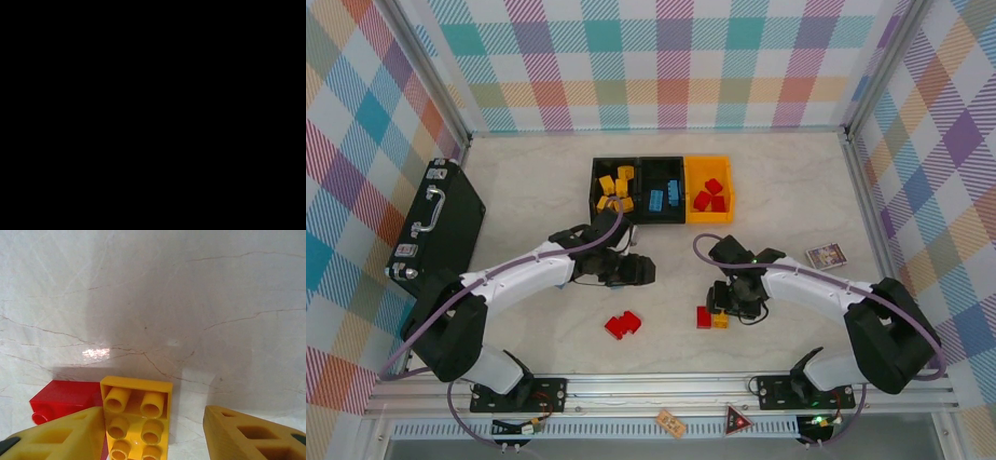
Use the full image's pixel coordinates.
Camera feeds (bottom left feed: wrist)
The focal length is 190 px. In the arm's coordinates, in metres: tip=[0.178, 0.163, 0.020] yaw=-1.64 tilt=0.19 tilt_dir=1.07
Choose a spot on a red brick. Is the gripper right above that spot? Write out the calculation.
Red brick: at (64, 398)
Going straight down, the gripper lands at: (153, 416)
Gap right in the picture ≈ -0.045 m
Gap up in the picture ≈ 0.008 m
Picture right, in the arm's axes = (cos(yaw), sin(yaw)) = (cos(-1.64), sin(-1.64)) = (-0.069, -0.998)
Picture up, in the arm's axes = (-sin(yaw), cos(yaw)) = (0.998, -0.069)
Move = gap right × picture right + gap up × picture up = -0.045 × (-0.069, -0.998) + 0.008 × (0.998, -0.069) = (0.011, 0.044) m
Target = tip + move = (0.178, 0.163) + (0.011, 0.044) = (0.189, 0.207) m
Distance to move = √(0.011² + 0.044²) = 0.045 m
Lined up (within 0.02 m)? 0.045 ≥ 0.02, so no
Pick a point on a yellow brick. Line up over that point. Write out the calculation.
Yellow brick: at (136, 417)
Going straight down, the gripper lands at: (153, 416)
Gap right in the picture ≈ -0.006 m
Gap up in the picture ≈ 0.007 m
Picture right, in the arm's axes = (cos(yaw), sin(yaw)) = (cos(-1.64), sin(-1.64)) = (-0.069, -0.998)
Picture up, in the arm's axes = (-sin(yaw), cos(yaw)) = (0.998, -0.069)
Move = gap right × picture right + gap up × picture up = -0.006 × (-0.069, -0.998) + 0.007 × (0.998, -0.069) = (0.007, 0.006) m
Target = tip + move = (0.178, 0.163) + (0.007, 0.006) = (0.185, 0.169) m
Distance to move = √(0.007² + 0.006²) = 0.009 m
Already lined up (within 0.02 m)? 0.009 < 0.02, so yes
